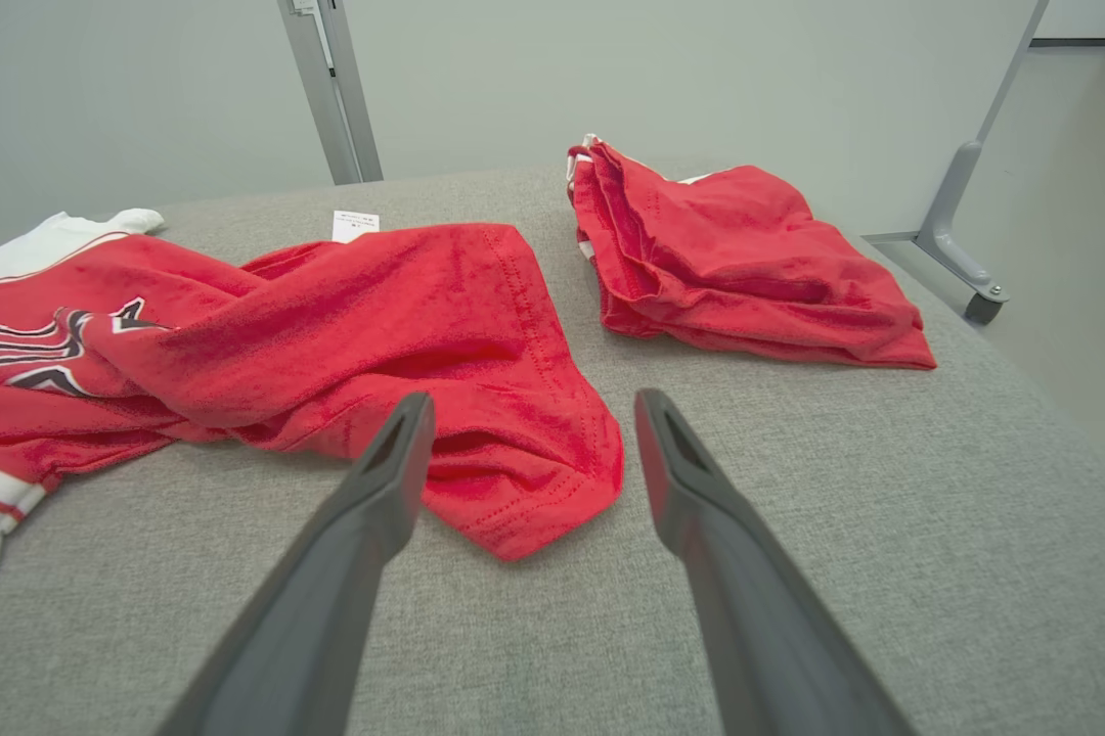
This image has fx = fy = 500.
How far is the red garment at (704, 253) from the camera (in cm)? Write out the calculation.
Actual span ≈ 16.1 cm
Edge pixels: (579, 231), (899, 288)
Apparent span = √((899 - 579)² + (288 - 231)²) = 325 px
Distance = focal length × actual span / apparent span = 500 × 16.1 / 325 = 24.8 cm
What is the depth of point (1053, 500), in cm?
19.0
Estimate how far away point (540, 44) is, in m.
0.669
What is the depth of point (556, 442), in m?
0.191
